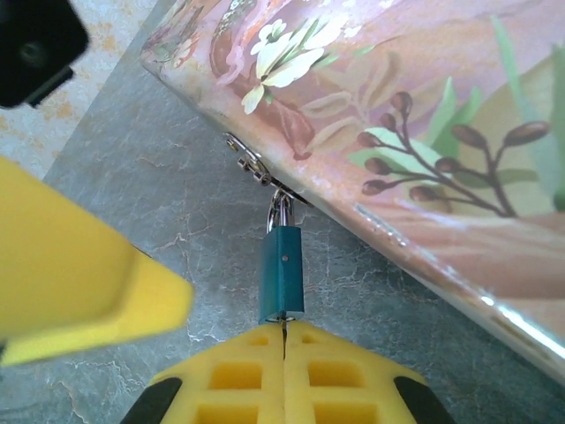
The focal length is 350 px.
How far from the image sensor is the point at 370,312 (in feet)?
0.443

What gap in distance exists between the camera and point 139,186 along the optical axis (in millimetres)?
313

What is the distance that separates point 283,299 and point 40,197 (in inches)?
2.26

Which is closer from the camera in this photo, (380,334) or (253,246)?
(380,334)

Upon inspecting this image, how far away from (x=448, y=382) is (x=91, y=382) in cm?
22.5

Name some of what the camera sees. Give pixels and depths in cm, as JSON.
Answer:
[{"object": "thin metal key", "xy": [283, 328], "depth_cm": 8.6}, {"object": "padlock", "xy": [282, 274], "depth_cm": 9.3}]

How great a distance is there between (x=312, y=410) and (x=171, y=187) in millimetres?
245

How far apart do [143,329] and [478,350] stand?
108mm

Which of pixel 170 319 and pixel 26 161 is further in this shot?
pixel 26 161

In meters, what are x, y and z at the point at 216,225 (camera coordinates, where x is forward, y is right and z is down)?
(0.218, -0.044, 0.010)

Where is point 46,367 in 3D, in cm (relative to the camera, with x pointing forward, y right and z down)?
(27.4, -19.2, 12.7)

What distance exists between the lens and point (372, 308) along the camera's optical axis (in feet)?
0.443

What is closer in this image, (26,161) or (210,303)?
(210,303)

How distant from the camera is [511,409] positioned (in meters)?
0.098

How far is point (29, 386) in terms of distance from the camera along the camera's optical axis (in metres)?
0.278

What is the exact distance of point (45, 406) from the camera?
9.85 inches

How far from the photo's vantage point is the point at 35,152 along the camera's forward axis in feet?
1.876

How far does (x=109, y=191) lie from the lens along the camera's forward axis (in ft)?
1.161
